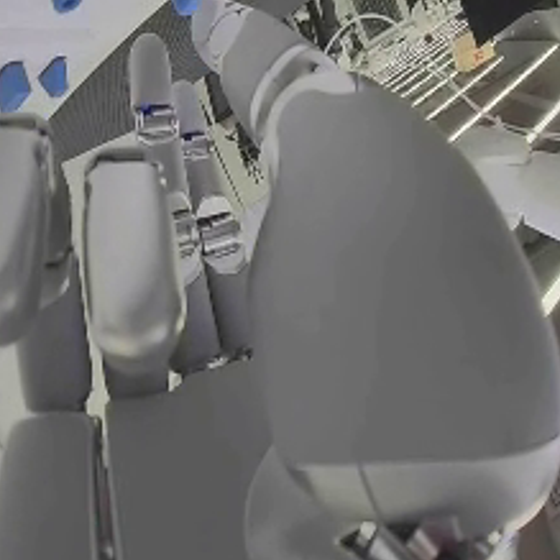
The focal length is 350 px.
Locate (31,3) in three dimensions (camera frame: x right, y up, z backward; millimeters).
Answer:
(-122, 96, -116)

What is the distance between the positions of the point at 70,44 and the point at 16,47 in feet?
0.16

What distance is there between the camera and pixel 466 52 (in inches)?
96.14

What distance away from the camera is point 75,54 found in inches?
7.71

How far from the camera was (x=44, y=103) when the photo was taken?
233mm

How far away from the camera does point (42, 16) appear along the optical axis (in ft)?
0.43

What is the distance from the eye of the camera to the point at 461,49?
244.3cm

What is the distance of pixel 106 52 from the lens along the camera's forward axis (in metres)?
0.23

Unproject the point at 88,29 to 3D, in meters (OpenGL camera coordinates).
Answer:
(-0.128, 0.122, -0.176)

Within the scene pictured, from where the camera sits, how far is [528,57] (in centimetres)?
237.3

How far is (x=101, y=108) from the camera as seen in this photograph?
1.239 feet

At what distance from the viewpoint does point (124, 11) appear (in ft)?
0.61

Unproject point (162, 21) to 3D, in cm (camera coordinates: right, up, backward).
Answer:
(-10.4, 17.1, -24.7)
